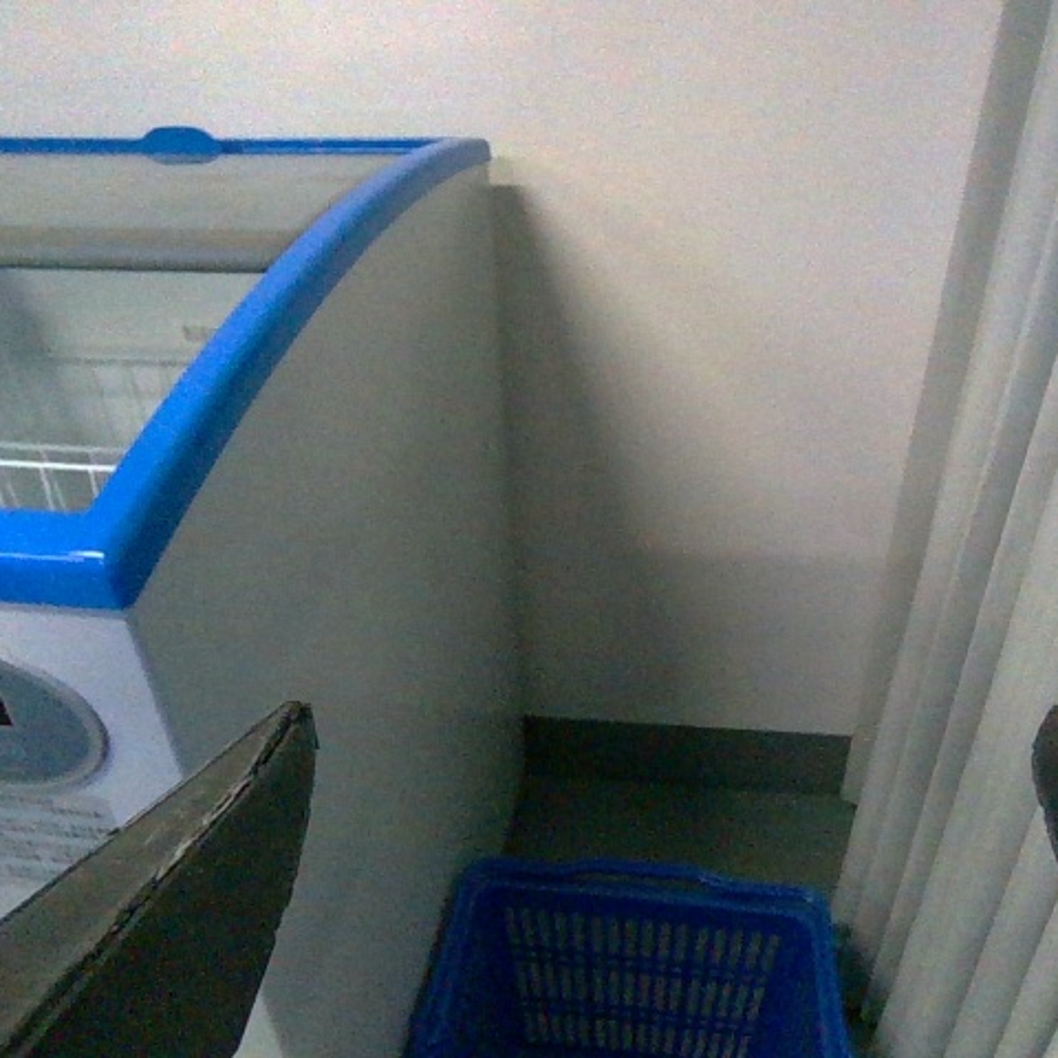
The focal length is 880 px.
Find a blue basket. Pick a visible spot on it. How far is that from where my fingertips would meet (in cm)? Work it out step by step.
Where the fingertips would meet: pixel (664, 736), depth ≈ 10.0 cm
Blue basket: pixel (640, 970), depth ≈ 80.4 cm
Forward = object depth - fingertip depth = 80.4 - 10.0 = 70.4 cm
Right of the fingertips ≈ 3.3 cm
Down from the fingertips ≈ 37.5 cm
Total distance = √(forward² + right² + down²) = √(70.4² + 3.3² + 37.5²) = 79.8 cm
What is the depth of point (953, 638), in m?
0.66
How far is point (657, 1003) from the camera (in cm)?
82.5
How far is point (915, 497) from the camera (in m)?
0.80
